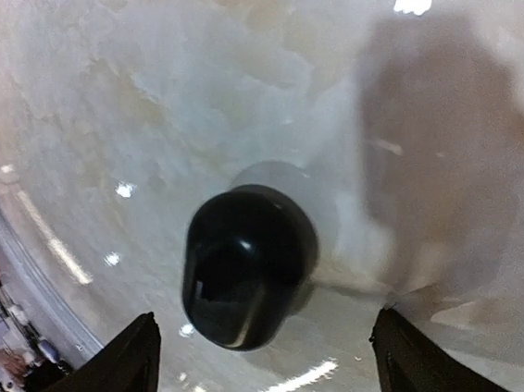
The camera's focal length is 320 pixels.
Query: Grasp planning: width of the glossy black charging case?
Result: ~1.5 inches
Query: Give me the depth of the glossy black charging case.
Result: ~3.2 inches
